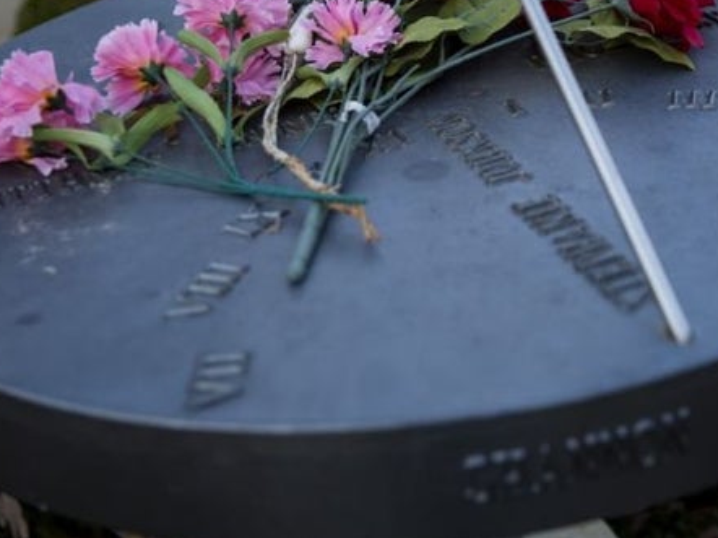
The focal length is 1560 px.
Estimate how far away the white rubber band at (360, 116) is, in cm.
202.5
